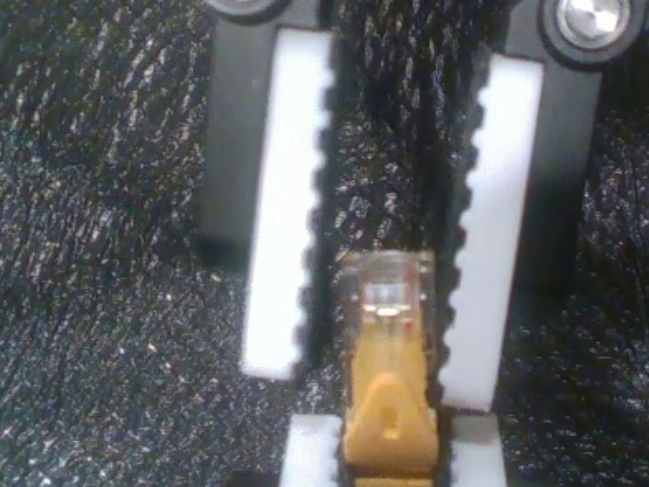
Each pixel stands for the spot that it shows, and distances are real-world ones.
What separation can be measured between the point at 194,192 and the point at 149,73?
55mm

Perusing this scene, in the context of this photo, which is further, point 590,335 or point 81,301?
point 81,301

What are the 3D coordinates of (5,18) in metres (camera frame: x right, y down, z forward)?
(-0.135, -0.096, 0.442)

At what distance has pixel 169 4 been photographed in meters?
0.422

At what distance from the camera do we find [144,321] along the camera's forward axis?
40.0 cm

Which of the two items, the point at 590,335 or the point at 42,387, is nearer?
the point at 590,335

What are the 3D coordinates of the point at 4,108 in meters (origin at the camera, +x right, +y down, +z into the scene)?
(-0.133, -0.057, 0.433)

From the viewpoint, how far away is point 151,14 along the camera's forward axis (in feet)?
1.389

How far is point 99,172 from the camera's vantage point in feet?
1.367

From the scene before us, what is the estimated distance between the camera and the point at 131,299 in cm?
40.3

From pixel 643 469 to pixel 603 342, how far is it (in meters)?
0.046

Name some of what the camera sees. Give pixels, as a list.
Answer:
- clear plug (390,284)

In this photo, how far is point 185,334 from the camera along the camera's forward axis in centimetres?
39.5

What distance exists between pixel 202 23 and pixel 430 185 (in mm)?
118

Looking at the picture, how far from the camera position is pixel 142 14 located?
1.392 feet

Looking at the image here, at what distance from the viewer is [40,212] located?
0.421m

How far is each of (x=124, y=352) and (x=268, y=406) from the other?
0.063 m
